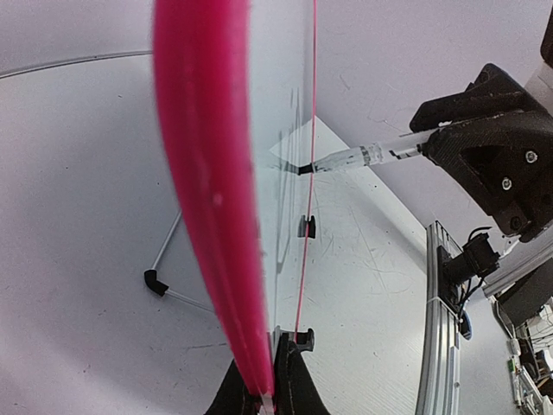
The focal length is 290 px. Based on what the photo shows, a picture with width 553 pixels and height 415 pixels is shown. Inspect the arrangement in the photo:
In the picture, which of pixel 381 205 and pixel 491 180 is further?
pixel 381 205

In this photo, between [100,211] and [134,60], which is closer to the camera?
[100,211]

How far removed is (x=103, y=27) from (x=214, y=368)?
0.511m

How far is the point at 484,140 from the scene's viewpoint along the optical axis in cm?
10.6

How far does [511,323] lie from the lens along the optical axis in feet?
2.461

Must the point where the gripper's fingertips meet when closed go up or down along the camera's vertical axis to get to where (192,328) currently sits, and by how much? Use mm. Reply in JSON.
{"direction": "down", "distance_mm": 60}

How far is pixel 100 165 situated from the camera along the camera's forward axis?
283 millimetres

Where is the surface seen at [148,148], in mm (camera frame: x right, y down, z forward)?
(-150, -67, 339)

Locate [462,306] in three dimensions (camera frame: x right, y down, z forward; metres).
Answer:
(0.430, 0.231, 0.529)

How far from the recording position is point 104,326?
0.194 metres

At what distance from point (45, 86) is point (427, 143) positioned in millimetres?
424

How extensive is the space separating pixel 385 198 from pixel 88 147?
0.618 meters

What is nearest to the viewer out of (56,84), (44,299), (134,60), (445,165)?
(445,165)

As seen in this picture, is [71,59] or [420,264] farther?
[420,264]

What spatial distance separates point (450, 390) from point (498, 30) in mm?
755

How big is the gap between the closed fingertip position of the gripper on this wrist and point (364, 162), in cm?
8.3

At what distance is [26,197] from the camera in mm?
209

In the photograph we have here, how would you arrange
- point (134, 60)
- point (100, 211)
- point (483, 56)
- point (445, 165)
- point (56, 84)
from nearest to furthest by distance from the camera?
point (445, 165), point (100, 211), point (56, 84), point (134, 60), point (483, 56)

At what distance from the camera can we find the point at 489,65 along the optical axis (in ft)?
0.455

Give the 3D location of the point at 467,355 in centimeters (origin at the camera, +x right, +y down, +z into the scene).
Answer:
(41.7, 32.2, 46.2)

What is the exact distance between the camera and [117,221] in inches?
10.14

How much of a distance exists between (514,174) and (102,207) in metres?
0.327

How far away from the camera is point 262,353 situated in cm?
5.7

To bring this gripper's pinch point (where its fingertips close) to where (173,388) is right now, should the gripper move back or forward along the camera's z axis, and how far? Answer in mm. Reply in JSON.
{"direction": "forward", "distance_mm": 100}

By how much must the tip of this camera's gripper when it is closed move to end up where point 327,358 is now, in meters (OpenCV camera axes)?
(0.066, 0.123, 0.200)

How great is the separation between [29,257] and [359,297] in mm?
395

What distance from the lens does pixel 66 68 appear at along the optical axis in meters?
0.327
